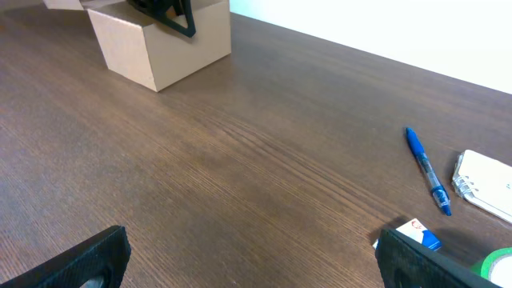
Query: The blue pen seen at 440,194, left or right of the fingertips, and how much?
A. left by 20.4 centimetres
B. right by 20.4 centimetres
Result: B
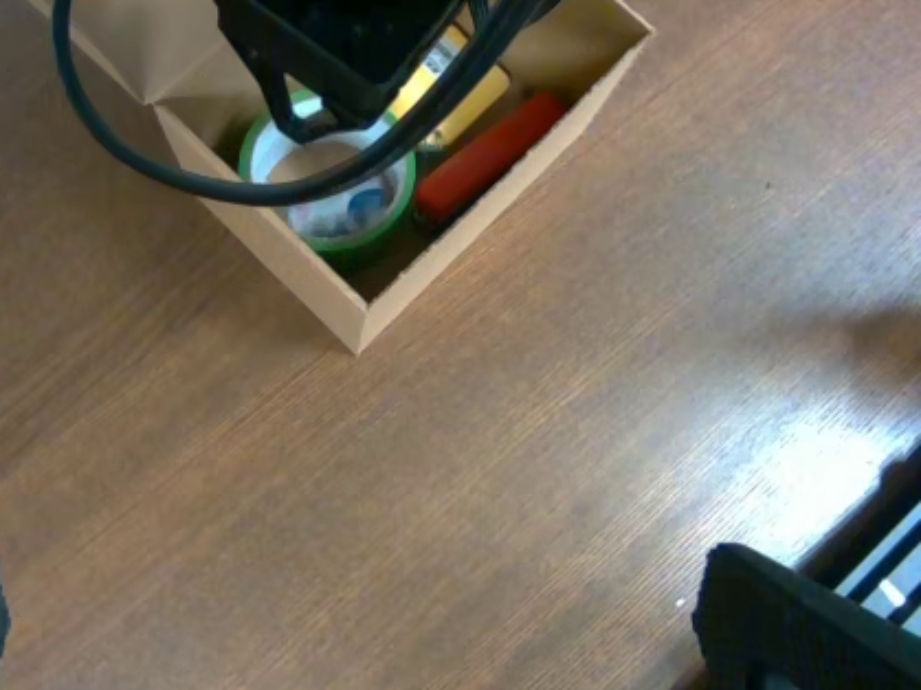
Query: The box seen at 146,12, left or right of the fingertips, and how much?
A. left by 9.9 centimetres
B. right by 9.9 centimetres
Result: A
